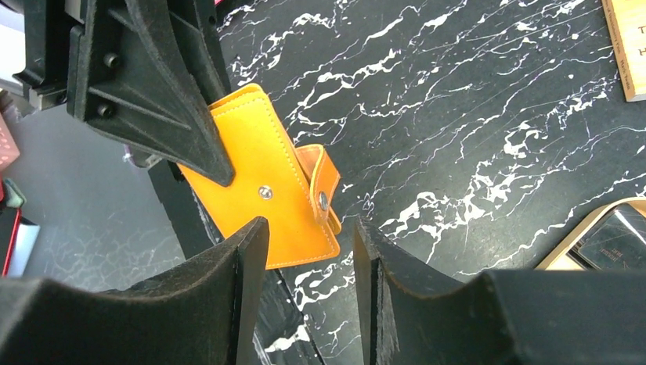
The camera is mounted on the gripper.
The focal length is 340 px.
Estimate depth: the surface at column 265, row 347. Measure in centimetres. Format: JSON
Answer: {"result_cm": 43.0}
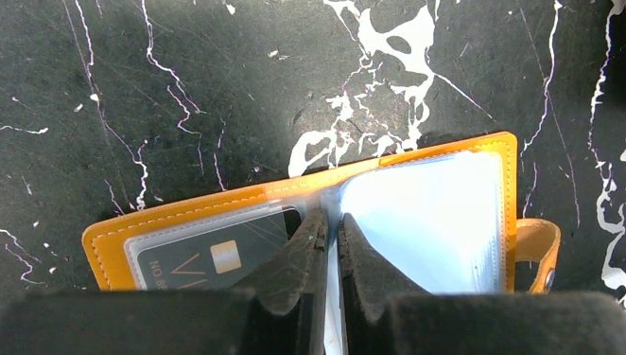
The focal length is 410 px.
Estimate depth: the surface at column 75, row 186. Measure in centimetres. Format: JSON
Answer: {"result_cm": 13.0}
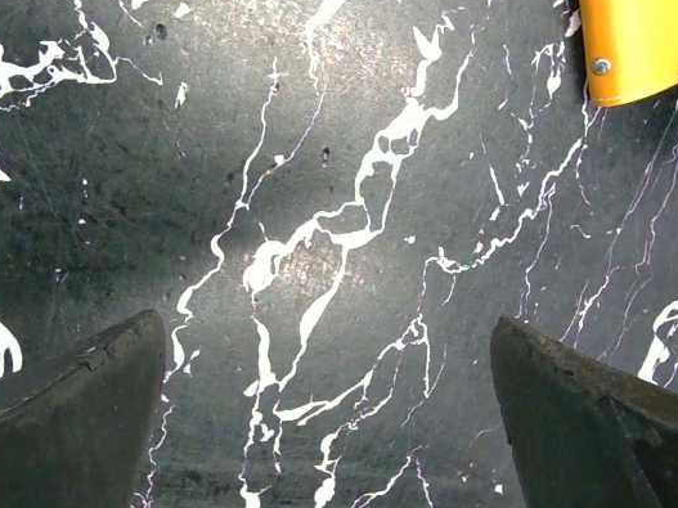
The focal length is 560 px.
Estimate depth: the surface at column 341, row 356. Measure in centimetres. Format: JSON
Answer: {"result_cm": 22.1}
